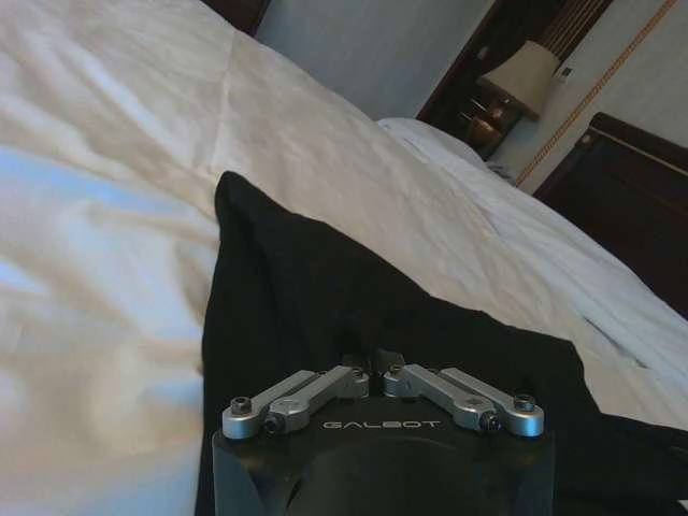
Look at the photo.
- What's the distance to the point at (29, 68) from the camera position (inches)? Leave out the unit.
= 15.2
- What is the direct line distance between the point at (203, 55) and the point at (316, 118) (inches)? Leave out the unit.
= 9.9
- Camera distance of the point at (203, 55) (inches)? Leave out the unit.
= 29.9
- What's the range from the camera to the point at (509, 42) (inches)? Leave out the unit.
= 132.9
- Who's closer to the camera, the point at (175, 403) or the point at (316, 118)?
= point at (175, 403)
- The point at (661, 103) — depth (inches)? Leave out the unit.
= 77.7
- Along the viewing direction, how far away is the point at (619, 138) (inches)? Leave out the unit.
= 80.0
